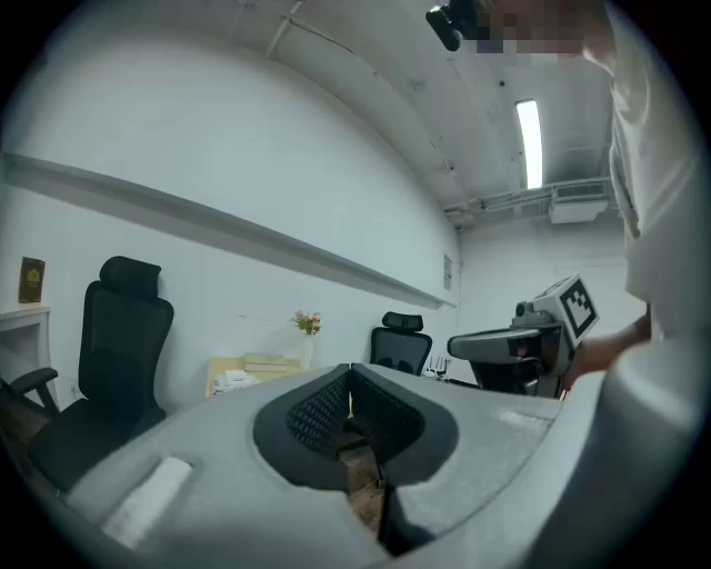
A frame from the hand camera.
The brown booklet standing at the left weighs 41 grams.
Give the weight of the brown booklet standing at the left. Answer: The brown booklet weighs 41 grams.
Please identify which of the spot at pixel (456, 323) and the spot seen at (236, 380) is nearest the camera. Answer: The spot seen at (236, 380).
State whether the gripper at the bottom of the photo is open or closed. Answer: The gripper looks closed, with the tips of its two dark fingers meeting.
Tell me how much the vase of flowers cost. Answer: I can't tell what the vase of flowers cost from the photo.
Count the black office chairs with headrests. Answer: There are two black office chairs with headrests.
